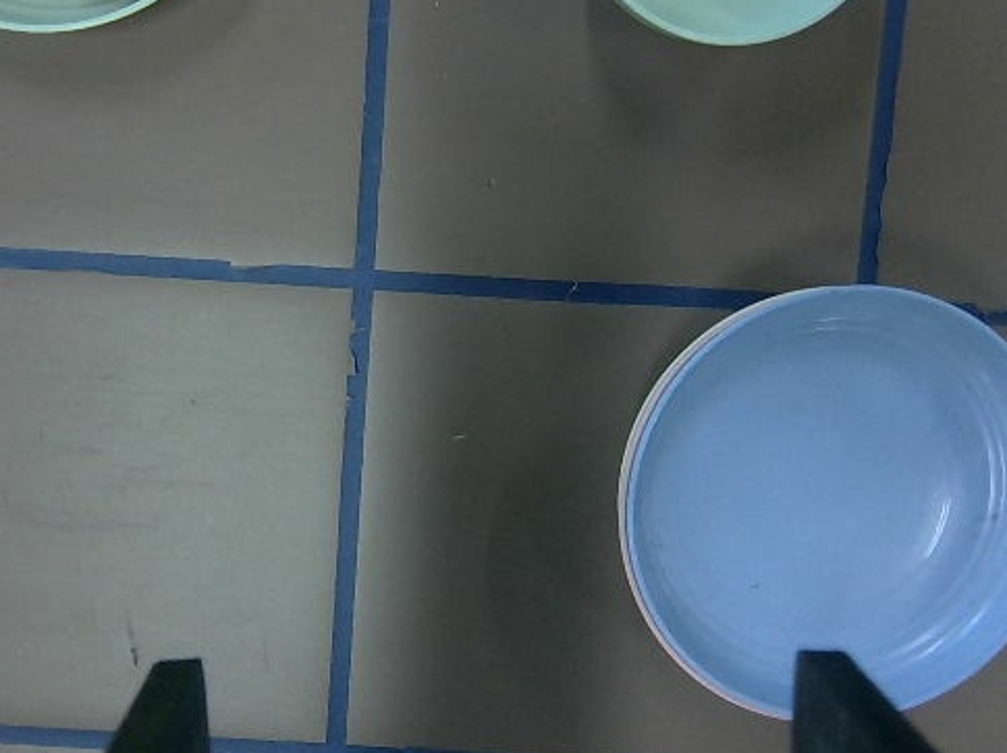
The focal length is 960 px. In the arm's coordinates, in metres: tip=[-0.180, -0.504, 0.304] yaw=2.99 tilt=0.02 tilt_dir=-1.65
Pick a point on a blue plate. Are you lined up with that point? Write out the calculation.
Blue plate: pixel (844, 461)
Where the gripper would land: (445, 394)
Error right in the image ≈ 0.193 m
Error up in the image ≈ -0.034 m
Image right, in the arm's axes = (cos(yaw), sin(yaw)) = (cos(2.99), sin(2.99)) = (-0.989, 0.151)
Image up, in the arm's axes = (-sin(yaw), cos(yaw)) = (-0.151, -0.989)
Move = error right × image right + error up × image up = 0.193 × (-0.989, 0.151) + (-0.034) × (-0.151, -0.989) = (-0.186, 0.063) m
Target = tip + move = (-0.180, -0.504) + (-0.186, 0.063) = (-0.366, -0.441) m
Distance to move = √((-0.186)² + 0.063²) = 0.196 m
Lined up (within 0.02 m)? 0.196 ≥ 0.02, so no
